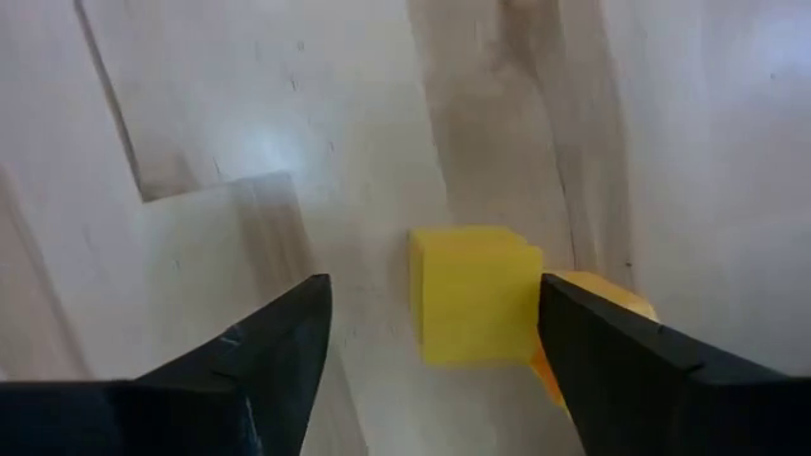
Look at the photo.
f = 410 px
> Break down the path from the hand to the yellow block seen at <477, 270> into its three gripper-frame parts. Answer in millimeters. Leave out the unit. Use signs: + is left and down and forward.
(-8, -9, -4)
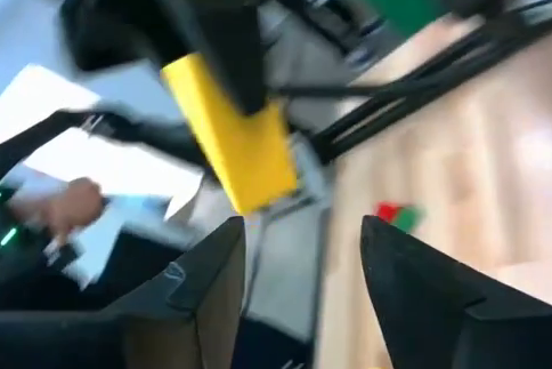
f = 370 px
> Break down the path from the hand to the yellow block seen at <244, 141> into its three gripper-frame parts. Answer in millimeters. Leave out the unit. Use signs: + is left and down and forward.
(22, -19, 36)
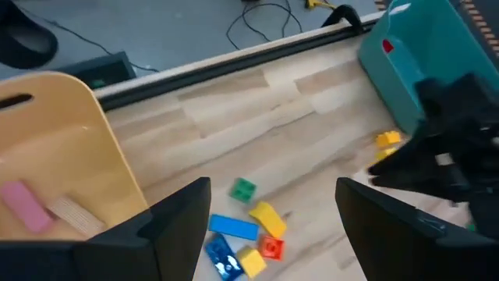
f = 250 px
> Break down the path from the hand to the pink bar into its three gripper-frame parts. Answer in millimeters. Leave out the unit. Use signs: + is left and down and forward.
(319, 125, 188)
